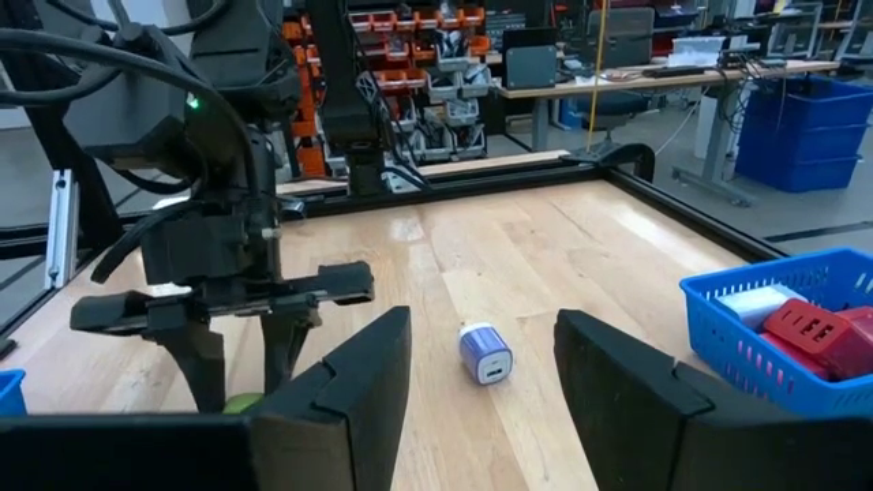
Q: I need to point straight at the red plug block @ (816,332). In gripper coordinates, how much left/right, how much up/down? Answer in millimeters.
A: right: 213 millimeters, down: 83 millimeters
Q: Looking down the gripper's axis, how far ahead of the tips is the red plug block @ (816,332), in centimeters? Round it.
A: 13 centimeters
